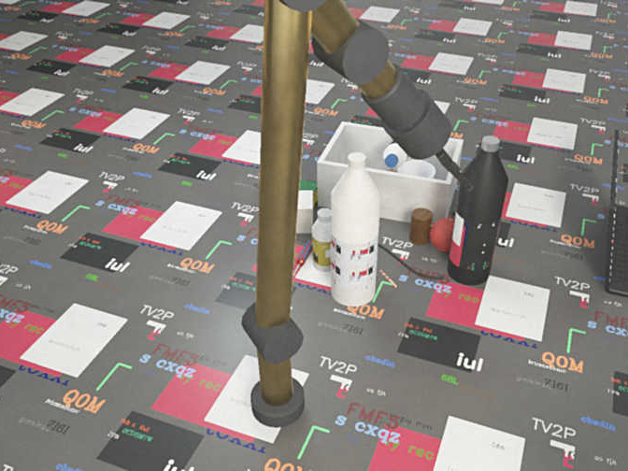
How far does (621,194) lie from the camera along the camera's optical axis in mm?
1545

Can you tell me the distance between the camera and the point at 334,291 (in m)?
1.264

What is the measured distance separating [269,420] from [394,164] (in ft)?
2.172

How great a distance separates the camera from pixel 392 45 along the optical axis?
7.548ft

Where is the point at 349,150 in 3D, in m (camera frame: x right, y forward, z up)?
(0.089, 1.632, 0.214)

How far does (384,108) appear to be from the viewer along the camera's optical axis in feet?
2.727

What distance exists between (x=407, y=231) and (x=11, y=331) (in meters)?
0.824

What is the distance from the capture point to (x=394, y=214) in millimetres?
1469

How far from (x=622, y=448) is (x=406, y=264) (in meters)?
0.528

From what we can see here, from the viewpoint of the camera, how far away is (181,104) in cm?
195.0

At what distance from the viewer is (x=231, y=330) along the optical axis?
1.214 m

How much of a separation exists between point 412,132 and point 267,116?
21.6 cm

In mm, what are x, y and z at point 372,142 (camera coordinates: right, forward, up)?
(145, 1596, 230)

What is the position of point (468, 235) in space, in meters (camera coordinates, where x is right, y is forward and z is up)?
(0.296, 1.227, 0.001)

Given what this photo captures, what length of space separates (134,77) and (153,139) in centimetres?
43.0

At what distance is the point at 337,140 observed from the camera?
5.085 ft

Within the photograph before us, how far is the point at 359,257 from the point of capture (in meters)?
1.182
